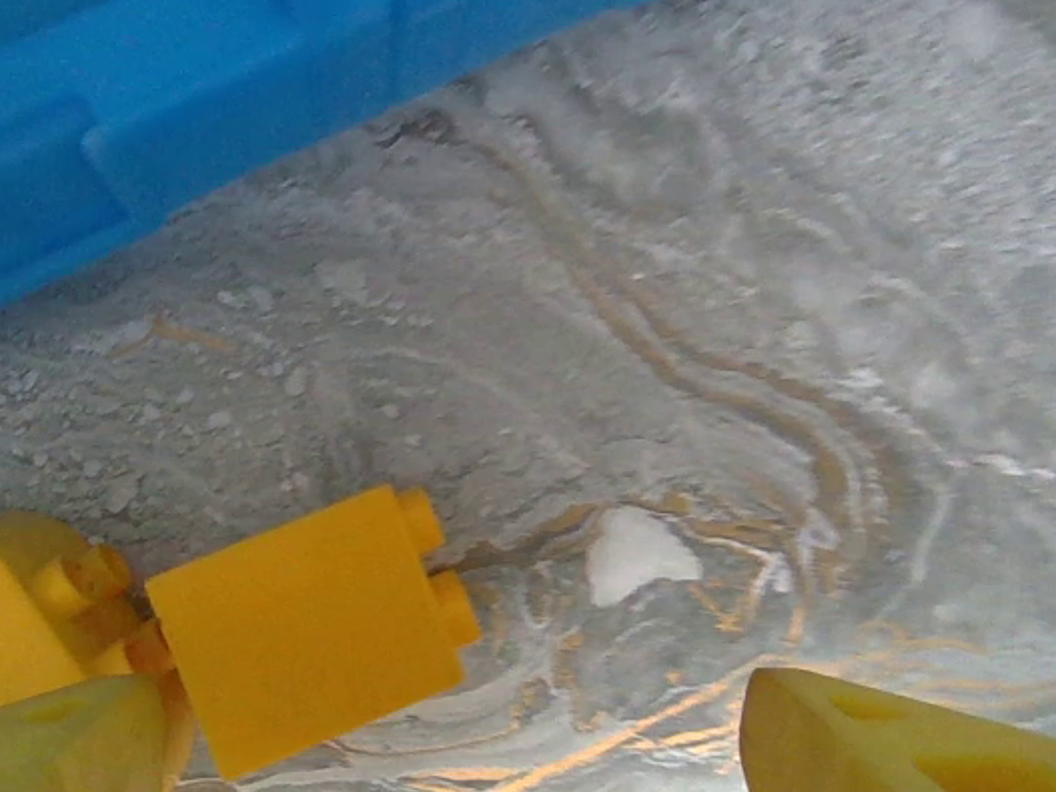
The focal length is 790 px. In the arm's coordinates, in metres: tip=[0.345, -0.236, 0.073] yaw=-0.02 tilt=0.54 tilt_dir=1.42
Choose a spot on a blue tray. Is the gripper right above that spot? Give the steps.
Blue tray: at (9, 103)
Going straight down, the gripper lands at: (437, 672)
Gap right in the picture ~ -0.052 m
Gap up in the picture ~ 0.072 m
Picture right, in the arm's axes = (cos(yaw), sin(yaw)) = (cos(-0.02), sin(-0.02)) = (1.000, -0.020)
Picture up, in the arm's axes = (-sin(yaw), cos(yaw)) = (0.020, 1.000)
Move = gap right * picture right + gap up * picture up = -0.052 * (1.000, -0.020) + 0.072 * (0.020, 1.000) = (-0.051, 0.073) m
New position = tip + move = (0.345, -0.236) + (-0.051, 0.073) = (0.294, -0.163) m
Length of the move = sqrt((-0.051)**2 + 0.073**2) = 0.089 m
Lined up (within 0.02 m)? 0.089 >= 0.02, so no
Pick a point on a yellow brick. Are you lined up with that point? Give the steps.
Yellow brick: at (305, 630)
Going straight down, the gripper lands at: (437, 672)
Gap right in the picture ~ -0.020 m
Gap up in the picture ~ 0.007 m
Picture right, in the arm's axes = (cos(yaw), sin(yaw)) = (cos(-0.02), sin(-0.02)) = (1.000, -0.020)
Picture up, in the arm's axes = (-sin(yaw), cos(yaw)) = (0.020, 1.000)
Move = gap right * picture right + gap up * picture up = -0.020 * (1.000, -0.020) + 0.007 * (0.020, 1.000) = (-0.020, 0.007) m
New position = tip + move = (0.345, -0.236) + (-0.020, 0.007) = (0.325, -0.229) m
Length of the move = sqrt((-0.020)**2 + 0.007**2) = 0.021 m
Lined up (within 0.02 m)? 0.021 >= 0.02, so no
